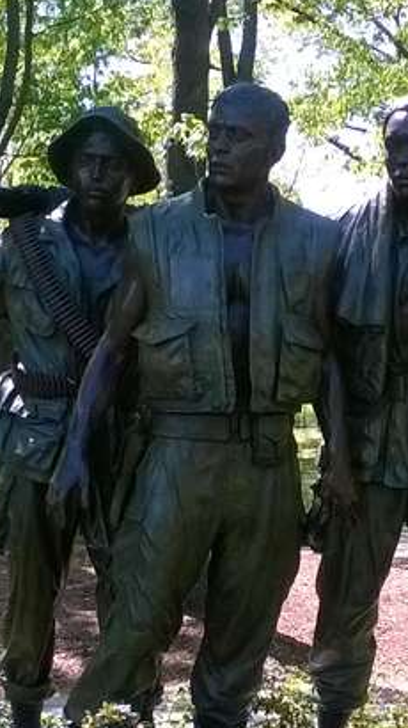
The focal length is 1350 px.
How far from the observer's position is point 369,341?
427cm

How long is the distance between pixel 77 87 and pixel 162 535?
65.5 feet

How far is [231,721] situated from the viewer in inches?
174

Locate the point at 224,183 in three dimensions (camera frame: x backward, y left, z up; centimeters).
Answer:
(-409, -6, 53)

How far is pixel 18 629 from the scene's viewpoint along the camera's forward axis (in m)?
4.48

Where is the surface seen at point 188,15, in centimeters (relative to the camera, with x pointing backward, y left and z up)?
(-966, 10, 240)

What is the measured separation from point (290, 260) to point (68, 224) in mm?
849

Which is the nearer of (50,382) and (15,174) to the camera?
(50,382)

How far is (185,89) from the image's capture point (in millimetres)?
9774

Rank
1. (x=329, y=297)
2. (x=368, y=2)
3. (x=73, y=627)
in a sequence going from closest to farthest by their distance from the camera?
(x=329, y=297) < (x=73, y=627) < (x=368, y=2)

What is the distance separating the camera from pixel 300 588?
11.5 m

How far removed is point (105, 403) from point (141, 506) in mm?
342

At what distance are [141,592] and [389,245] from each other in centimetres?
132

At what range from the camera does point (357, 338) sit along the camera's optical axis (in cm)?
429

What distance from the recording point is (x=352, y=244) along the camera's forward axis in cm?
422

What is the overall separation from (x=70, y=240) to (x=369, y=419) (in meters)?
1.15

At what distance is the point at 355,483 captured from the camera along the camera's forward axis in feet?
14.2

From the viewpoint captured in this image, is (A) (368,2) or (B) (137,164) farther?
(A) (368,2)

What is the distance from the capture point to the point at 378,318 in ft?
13.7

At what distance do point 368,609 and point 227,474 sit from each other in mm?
746

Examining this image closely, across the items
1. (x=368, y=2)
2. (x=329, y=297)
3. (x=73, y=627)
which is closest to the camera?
(x=329, y=297)

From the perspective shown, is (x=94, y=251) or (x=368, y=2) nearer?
(x=94, y=251)

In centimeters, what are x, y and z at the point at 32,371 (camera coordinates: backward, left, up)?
(-450, 57, -3)
